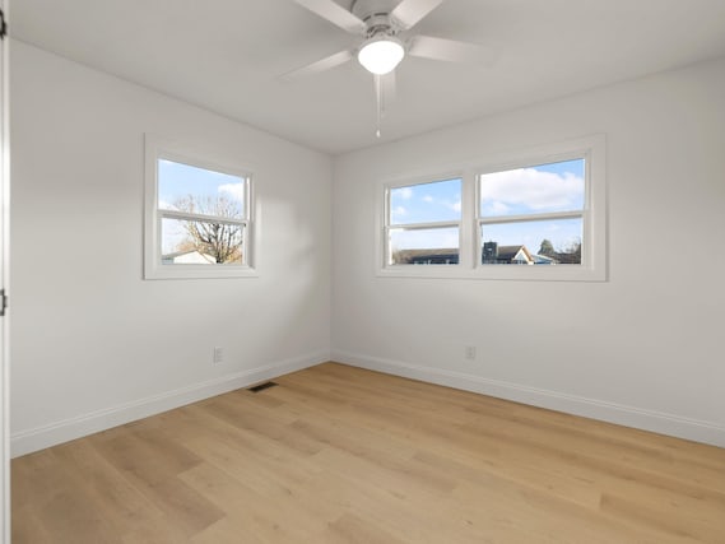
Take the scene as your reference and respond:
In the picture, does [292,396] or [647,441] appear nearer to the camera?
[647,441]

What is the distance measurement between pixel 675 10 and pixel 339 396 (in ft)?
11.5

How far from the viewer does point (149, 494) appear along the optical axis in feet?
5.96

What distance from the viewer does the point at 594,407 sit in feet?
9.46

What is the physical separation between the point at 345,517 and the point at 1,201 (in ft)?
6.36

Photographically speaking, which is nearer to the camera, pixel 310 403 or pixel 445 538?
pixel 445 538

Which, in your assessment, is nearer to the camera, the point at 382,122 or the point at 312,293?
the point at 382,122

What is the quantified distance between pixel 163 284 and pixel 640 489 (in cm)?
347

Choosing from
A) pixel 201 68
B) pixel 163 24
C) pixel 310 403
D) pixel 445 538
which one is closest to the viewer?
pixel 445 538

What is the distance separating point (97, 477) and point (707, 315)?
4.01 metres

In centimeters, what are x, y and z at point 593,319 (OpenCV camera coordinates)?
(184, 38, 291)

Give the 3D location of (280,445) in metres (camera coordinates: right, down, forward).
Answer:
(-0.55, 1.17, 2.37)

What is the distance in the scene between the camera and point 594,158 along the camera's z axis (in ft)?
9.51

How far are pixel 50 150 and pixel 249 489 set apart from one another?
98.2 inches

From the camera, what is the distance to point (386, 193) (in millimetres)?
4181

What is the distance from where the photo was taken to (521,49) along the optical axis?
2356 mm

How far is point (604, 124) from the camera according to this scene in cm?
285

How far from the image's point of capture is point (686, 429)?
8.43ft

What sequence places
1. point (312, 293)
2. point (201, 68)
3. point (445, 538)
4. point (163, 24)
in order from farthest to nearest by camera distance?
point (312, 293) → point (201, 68) → point (163, 24) → point (445, 538)

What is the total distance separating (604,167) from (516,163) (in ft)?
2.24

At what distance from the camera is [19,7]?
189 cm

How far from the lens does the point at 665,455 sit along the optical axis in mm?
2347

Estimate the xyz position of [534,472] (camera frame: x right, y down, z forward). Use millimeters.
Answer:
(1007, 1177, 2122)
